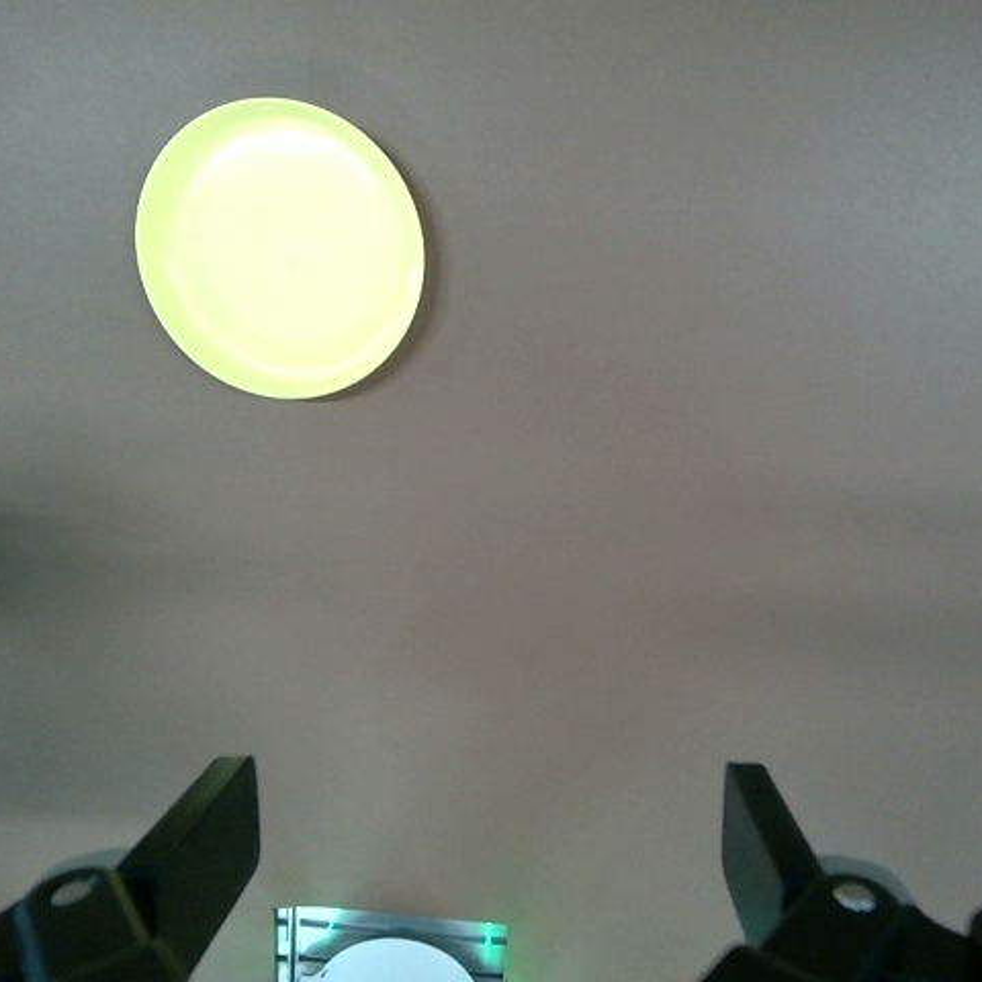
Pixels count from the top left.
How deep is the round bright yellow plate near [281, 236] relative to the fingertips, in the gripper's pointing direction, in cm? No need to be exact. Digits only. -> 37
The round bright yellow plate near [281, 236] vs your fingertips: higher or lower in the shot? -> higher
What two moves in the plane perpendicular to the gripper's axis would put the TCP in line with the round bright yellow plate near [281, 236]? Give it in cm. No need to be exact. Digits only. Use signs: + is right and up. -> (-16, 19)
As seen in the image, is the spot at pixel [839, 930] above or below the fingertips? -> below
